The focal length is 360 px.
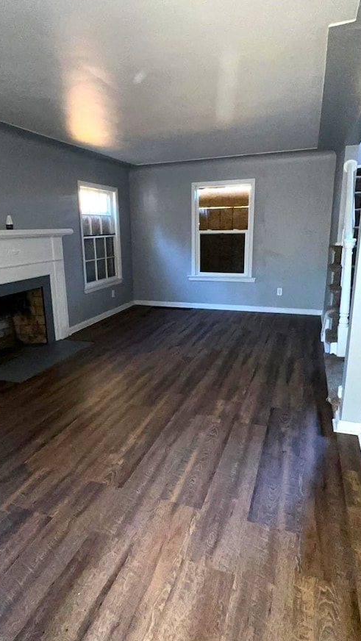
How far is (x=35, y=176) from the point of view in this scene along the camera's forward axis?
4.24 meters

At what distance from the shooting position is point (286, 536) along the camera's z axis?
1.75m

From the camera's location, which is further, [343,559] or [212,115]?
[212,115]

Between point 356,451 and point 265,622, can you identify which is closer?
point 265,622

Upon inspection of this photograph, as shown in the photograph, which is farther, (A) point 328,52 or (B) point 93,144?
(B) point 93,144

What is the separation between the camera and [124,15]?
5.67ft

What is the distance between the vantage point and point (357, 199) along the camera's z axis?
3618 mm

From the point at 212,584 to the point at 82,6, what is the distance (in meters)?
2.64

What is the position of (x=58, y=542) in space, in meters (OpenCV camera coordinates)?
(-0.58, 1.05, 1.71)

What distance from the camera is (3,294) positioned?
382 centimetres

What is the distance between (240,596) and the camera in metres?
1.47

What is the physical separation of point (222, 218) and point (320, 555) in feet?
17.2

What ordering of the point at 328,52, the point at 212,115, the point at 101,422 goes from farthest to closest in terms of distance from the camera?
1. the point at 212,115
2. the point at 101,422
3. the point at 328,52

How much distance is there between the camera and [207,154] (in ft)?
17.2

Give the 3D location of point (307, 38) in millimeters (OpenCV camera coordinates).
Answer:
(722, -1609, 2053)

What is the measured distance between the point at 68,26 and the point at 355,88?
2.08 metres

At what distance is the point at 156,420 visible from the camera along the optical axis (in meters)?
2.80

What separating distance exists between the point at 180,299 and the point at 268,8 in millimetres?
5003

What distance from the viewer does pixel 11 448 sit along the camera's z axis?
2.46m

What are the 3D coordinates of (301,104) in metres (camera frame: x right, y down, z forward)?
(1.06, -1.90, 3.17)

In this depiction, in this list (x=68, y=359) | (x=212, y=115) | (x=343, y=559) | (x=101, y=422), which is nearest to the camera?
(x=343, y=559)

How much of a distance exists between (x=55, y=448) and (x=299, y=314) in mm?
4522

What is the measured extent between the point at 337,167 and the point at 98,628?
5.31 metres
